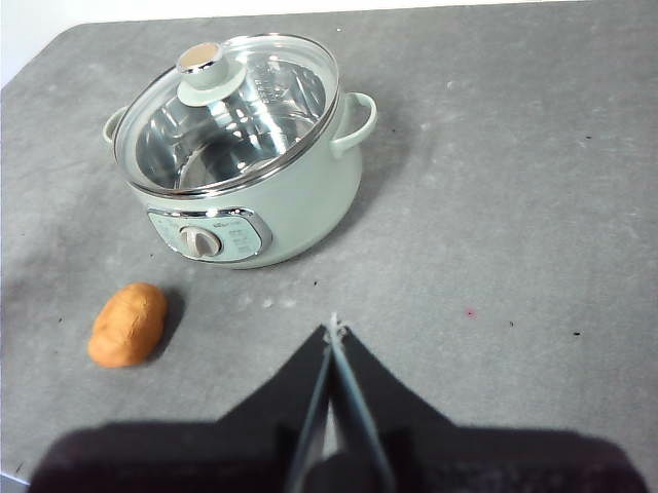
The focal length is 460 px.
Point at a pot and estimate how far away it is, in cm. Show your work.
Position in the image: (272, 205)
Endpoints: (156, 229), (338, 71)
Size in pixels = √((338 - 156)² + (229 - 71)²) = 241 px
Actual size ≈ 23.5 cm
Distance from the camera = focal length × actual size / size in pixels = 460 × 23.5 / 241 = 44.9 cm
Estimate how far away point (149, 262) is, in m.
0.554
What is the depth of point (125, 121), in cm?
50.7
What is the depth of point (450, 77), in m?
0.633
